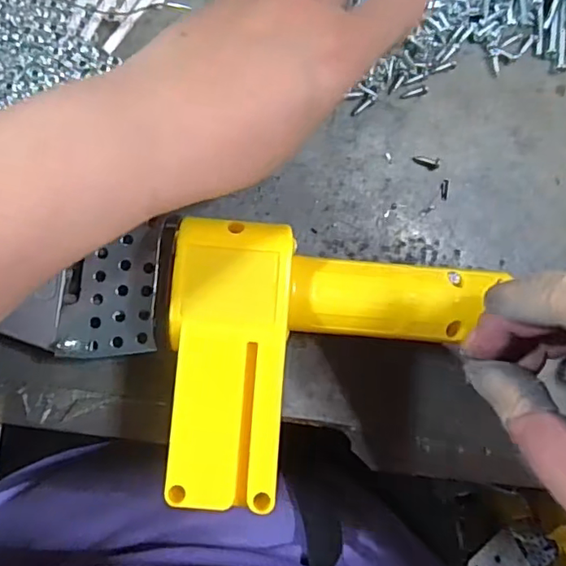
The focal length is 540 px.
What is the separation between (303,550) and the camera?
295mm

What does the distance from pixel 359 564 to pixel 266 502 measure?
12.5 centimetres

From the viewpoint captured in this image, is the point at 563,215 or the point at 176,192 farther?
the point at 563,215

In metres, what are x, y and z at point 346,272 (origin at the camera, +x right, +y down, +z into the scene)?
(0.026, -0.005, 0.231)

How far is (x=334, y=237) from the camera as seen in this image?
0.921 ft

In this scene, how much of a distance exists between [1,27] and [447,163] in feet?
0.778

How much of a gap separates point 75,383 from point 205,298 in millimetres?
89

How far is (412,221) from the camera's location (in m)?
0.288

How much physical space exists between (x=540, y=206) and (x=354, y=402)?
14.7 cm

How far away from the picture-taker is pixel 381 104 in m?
0.287

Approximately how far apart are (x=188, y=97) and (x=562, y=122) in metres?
0.231

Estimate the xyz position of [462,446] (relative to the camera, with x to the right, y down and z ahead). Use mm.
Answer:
(88, 80, 287)

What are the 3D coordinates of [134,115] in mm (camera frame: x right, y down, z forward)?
(-50, -56, 174)

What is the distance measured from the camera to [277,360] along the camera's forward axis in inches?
8.56

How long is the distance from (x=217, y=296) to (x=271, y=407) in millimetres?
48

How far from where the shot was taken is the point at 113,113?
0.567 ft

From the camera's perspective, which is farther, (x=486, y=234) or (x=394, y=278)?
(x=486, y=234)

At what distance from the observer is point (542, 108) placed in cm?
30.8

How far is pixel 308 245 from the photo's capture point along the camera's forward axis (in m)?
0.278

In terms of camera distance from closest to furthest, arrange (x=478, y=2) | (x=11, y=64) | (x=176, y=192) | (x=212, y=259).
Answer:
(x=176, y=192)
(x=212, y=259)
(x=11, y=64)
(x=478, y=2)

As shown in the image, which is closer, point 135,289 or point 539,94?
point 135,289

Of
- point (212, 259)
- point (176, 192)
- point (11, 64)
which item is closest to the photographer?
point (176, 192)

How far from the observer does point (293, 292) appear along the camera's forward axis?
0.226m
